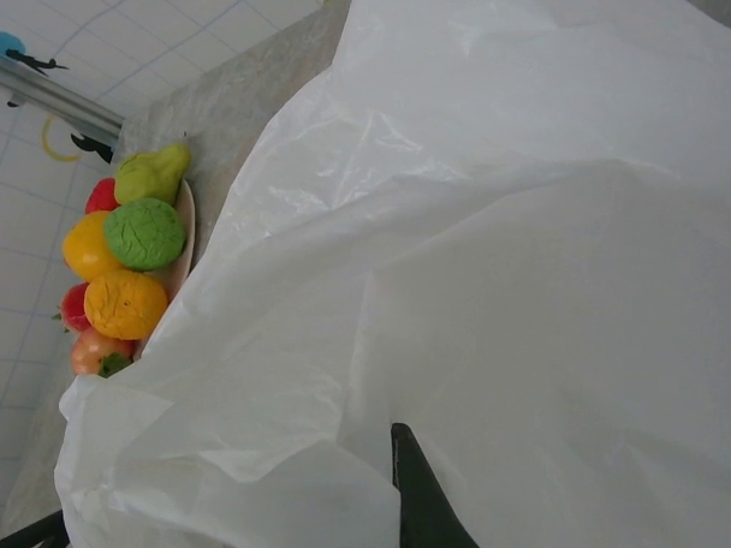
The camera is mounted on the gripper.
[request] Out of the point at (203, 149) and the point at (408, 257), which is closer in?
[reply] the point at (408, 257)
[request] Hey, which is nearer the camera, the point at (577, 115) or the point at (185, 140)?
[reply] the point at (577, 115)
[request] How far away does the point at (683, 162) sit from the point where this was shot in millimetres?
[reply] 206 mm
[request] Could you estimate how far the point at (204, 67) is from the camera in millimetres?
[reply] 612 mm
